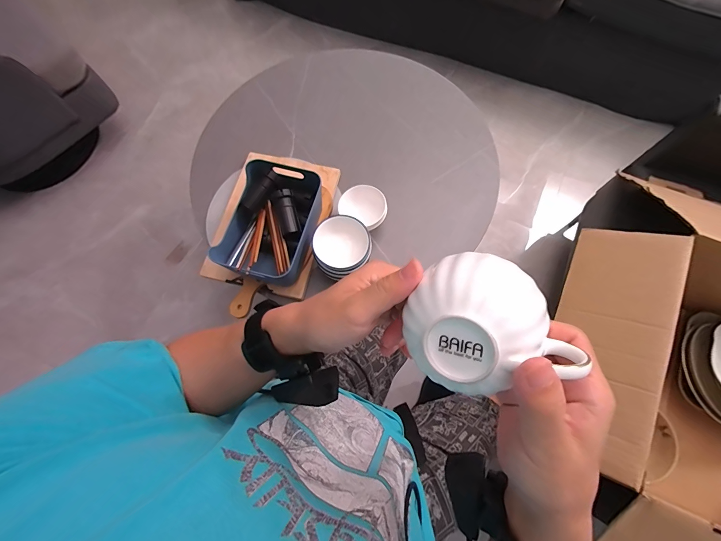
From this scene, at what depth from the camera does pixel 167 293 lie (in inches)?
46.64

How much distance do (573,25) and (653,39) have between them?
0.27 metres

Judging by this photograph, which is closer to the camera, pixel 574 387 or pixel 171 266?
pixel 574 387

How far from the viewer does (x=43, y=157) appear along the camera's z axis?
1170 millimetres

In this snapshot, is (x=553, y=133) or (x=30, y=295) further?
(x=553, y=133)

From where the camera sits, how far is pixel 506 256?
1.21 meters

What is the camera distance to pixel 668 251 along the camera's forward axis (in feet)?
1.66

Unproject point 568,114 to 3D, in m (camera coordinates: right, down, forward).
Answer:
(0.932, -0.698, 1.453)

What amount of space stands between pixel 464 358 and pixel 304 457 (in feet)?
0.60

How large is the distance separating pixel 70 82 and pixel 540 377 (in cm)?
155.5

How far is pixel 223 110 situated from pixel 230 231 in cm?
41.5

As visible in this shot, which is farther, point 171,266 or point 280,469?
point 171,266

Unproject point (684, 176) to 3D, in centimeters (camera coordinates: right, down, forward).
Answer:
(82.1, -23.8, 82.0)

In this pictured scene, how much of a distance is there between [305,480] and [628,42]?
1689 mm

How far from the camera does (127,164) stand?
1.36 m

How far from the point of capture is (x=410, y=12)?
1354mm

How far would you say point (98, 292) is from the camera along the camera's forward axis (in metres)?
1.20

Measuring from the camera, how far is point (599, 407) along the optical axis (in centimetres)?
18.2

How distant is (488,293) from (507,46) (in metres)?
1.56

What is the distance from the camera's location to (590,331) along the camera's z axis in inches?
20.21

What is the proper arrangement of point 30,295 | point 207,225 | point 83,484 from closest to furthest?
1. point 83,484
2. point 207,225
3. point 30,295

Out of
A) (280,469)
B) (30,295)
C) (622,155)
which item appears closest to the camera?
(280,469)

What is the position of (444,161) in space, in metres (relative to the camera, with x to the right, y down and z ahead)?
(0.218, -0.283, 0.840)
